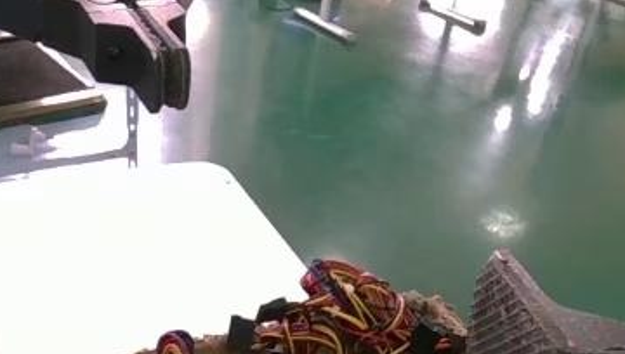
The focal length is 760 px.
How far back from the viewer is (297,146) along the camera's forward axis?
272.4cm

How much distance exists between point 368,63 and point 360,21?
56.7cm

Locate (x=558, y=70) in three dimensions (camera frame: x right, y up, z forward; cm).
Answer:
(106.4, 46.8, 364.9)

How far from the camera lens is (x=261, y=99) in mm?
3019

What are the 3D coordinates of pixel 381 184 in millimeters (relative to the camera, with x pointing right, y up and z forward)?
(211, -28, 2550)

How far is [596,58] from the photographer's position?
3.82 metres

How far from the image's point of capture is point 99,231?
1.02m

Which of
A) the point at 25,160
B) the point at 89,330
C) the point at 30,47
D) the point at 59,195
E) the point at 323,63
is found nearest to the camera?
the point at 89,330

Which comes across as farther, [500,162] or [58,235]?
[500,162]

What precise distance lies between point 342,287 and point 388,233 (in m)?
1.80

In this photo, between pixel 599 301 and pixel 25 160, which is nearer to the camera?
pixel 25 160

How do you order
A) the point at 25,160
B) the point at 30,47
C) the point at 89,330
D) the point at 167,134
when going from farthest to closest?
1. the point at 167,134
2. the point at 30,47
3. the point at 25,160
4. the point at 89,330

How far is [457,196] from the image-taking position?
2.55m

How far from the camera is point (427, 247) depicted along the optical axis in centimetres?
227.6

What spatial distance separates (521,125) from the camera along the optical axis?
10.140ft

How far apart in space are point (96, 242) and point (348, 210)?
4.771ft

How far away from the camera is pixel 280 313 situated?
0.49 m

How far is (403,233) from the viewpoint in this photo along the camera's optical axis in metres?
2.32

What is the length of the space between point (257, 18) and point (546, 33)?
56.02 inches

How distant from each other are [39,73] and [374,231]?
106.6cm

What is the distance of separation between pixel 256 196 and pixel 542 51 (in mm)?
2012

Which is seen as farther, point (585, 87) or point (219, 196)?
point (585, 87)

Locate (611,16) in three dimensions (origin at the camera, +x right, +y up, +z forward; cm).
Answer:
(155.2, 84.3, 441.9)
